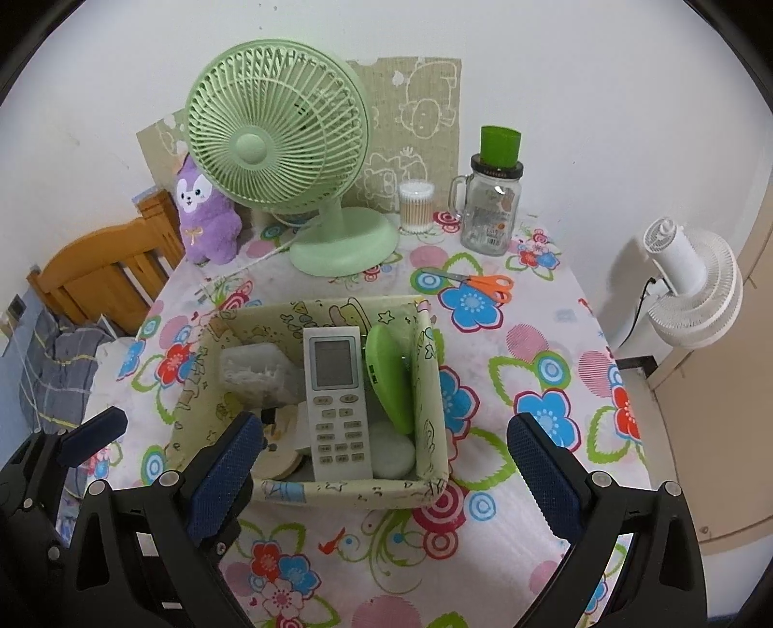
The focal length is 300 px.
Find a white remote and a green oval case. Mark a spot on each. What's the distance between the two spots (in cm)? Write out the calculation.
White remote: at (338, 401), depth ≈ 21.3 cm
Green oval case: at (389, 381), depth ≈ 21.4 cm
Offset in the image plane ≈ 4.0 cm
Depth offset = 21.4 - 21.3 = 0.1 cm
Total distance = √(offset in the image plane² + depth offset²) = √(4.0² + 0.1²) = 4.0 cm
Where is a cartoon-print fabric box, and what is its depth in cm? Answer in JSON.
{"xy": [348, 490], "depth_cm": 15.0}
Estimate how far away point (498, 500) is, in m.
0.217
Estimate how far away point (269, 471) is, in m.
0.225
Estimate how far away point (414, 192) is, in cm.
41.4
